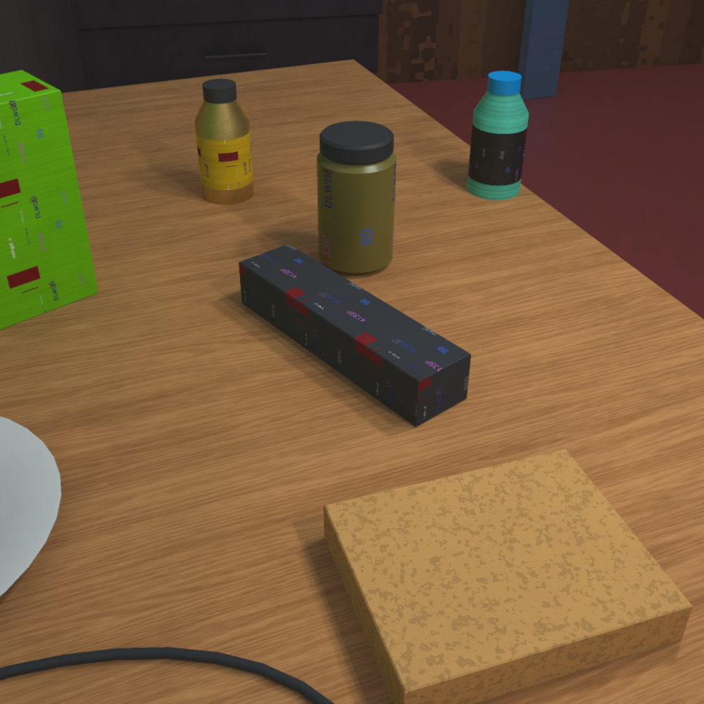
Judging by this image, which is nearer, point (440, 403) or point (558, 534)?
point (558, 534)

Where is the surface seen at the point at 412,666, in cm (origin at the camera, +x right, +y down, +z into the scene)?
(2.7, 13.9, 38.8)

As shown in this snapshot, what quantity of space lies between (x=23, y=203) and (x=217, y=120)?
0.23 metres

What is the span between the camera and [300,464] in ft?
1.75

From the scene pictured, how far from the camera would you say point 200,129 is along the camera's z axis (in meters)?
0.80

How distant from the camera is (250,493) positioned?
0.51 metres

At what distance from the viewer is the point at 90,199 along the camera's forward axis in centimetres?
83.9

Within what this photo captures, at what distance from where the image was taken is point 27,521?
47.6 centimetres

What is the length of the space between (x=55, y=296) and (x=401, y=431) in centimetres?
29.7

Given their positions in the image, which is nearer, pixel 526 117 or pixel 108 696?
pixel 108 696

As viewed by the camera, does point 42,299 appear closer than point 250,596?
No

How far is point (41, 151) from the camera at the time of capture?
0.61 m

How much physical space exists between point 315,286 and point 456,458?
0.17 m

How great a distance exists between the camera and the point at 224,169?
810 millimetres

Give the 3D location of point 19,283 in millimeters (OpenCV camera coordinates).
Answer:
(-245, -51, 647)

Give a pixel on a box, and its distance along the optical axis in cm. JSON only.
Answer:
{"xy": [356, 334], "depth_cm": 58.3}

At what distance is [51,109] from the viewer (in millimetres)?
606

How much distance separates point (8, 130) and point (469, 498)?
0.39 meters
